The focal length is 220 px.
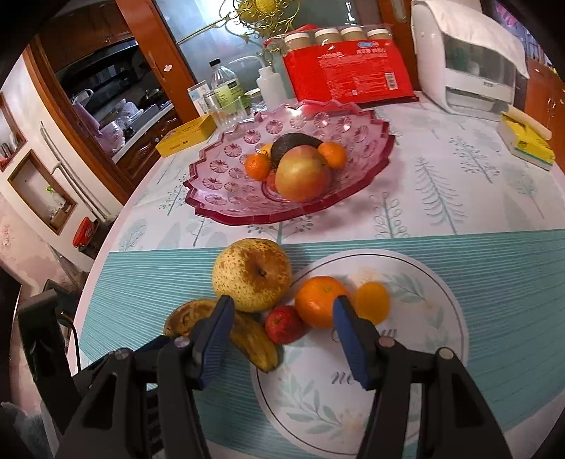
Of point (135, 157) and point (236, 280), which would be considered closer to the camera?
point (236, 280)

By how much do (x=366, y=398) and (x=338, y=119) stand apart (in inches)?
14.14

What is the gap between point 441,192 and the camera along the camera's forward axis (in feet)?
0.721

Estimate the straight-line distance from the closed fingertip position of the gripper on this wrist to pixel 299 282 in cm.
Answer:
8.6

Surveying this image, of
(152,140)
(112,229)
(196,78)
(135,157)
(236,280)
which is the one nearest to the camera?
(236,280)

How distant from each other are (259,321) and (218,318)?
0.103 meters

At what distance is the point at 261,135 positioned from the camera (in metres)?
0.342

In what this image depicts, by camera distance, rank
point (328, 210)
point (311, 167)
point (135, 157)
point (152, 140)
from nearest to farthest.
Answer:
point (311, 167), point (328, 210), point (135, 157), point (152, 140)

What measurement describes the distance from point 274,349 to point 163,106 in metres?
2.079

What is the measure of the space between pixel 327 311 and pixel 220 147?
0.982ft

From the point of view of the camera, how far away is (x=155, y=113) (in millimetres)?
1278

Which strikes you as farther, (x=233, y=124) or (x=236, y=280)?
(x=233, y=124)

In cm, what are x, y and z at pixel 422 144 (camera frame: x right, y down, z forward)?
(23.3, -16.6, 27.9)

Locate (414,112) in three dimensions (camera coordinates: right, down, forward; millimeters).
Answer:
(288, -287, 342)

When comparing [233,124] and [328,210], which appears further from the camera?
[233,124]

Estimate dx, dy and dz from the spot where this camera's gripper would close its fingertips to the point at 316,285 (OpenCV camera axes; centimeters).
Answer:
(2.5, -0.3, 3.9)

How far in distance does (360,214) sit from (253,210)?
12.6cm

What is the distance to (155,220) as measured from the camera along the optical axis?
365 mm

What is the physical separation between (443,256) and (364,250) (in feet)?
0.293

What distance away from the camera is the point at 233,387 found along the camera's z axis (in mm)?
168

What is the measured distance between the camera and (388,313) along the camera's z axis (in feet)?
0.518

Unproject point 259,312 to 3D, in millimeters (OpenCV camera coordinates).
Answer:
(-22, 65, 195)

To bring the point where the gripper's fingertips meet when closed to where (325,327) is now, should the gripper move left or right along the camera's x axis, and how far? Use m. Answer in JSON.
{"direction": "right", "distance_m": 0.033}

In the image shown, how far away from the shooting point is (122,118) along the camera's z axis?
3.376 feet

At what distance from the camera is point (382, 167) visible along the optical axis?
0.580 ft

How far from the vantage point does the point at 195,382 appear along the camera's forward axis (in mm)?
61

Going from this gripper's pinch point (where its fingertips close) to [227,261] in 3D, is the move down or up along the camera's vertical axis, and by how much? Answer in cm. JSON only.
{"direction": "up", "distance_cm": 2.2}
